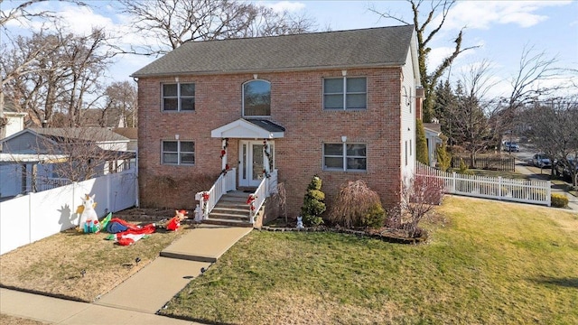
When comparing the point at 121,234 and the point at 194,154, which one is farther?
the point at 194,154

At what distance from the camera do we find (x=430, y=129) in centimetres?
2980

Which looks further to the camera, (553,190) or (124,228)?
(553,190)

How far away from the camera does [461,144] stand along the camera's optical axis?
38156mm

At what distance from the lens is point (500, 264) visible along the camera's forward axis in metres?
10.2

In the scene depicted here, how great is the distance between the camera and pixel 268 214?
14164mm

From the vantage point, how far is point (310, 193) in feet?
44.5

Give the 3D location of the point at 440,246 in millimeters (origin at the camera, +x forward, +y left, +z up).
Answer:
(11328, -4557, -2517)

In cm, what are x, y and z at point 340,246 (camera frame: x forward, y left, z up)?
(1115, -151, -250)

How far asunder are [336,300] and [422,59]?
34.2 metres

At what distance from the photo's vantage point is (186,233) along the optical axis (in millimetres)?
12578

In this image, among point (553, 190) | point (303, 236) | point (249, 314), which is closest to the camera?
point (249, 314)

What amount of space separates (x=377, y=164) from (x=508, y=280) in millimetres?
5631

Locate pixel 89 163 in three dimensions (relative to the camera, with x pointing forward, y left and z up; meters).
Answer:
(16.36, 8.66, -0.06)

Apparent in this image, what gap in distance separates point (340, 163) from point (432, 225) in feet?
13.0

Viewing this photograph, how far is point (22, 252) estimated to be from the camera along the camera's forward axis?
11.1 m

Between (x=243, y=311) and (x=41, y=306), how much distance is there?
177 inches

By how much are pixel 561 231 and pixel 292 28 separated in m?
30.8

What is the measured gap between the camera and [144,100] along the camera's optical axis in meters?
16.6

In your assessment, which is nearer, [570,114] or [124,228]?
[124,228]

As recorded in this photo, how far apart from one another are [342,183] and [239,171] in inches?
174

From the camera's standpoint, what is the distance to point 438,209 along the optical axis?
51.7 feet

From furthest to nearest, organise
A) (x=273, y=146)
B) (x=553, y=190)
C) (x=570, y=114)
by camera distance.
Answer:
1. (x=570, y=114)
2. (x=553, y=190)
3. (x=273, y=146)
